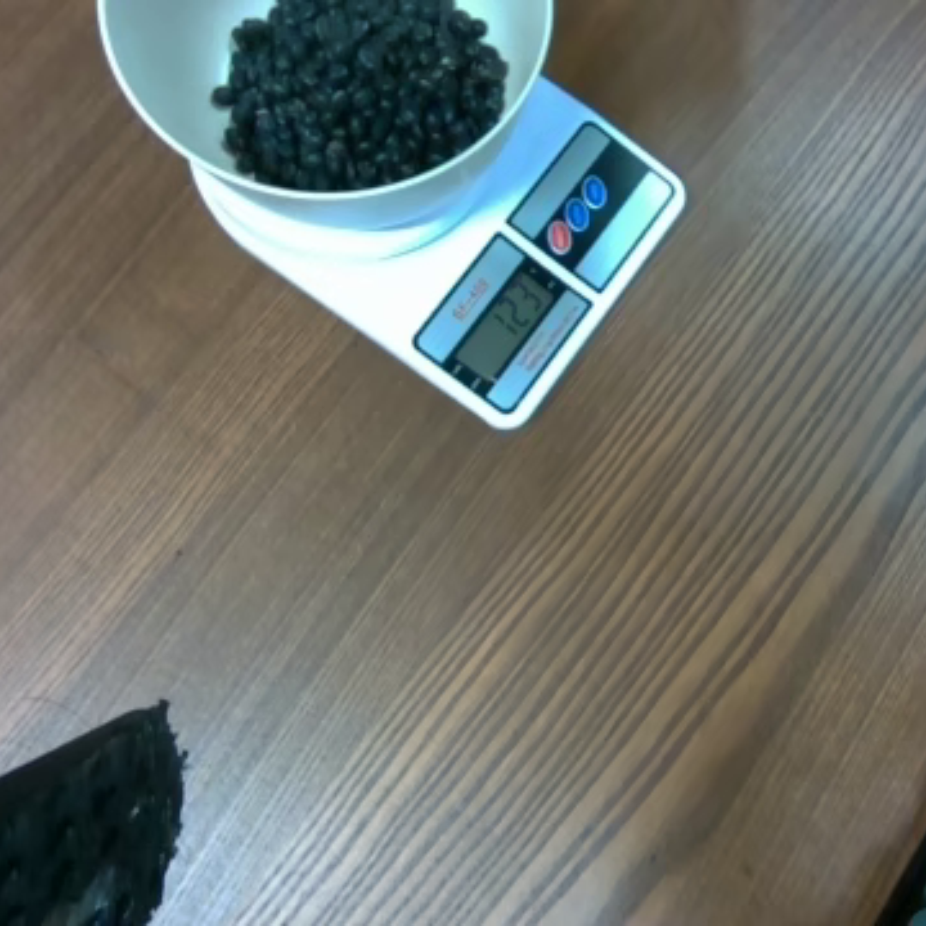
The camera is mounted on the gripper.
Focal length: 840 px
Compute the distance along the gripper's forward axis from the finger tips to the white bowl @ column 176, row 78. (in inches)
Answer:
Around 11.7 in forward.
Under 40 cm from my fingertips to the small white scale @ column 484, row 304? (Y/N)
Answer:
Y
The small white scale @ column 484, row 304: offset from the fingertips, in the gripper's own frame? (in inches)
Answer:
You'd move 1.8 in to the left, 1.2 in down and 11.9 in forward.
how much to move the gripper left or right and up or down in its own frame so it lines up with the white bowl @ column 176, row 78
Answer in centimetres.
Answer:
The in-plane displacement from the gripper axis to the white bowl @ column 176, row 78 amounts to 16.6 cm to the left and 6.6 cm up.
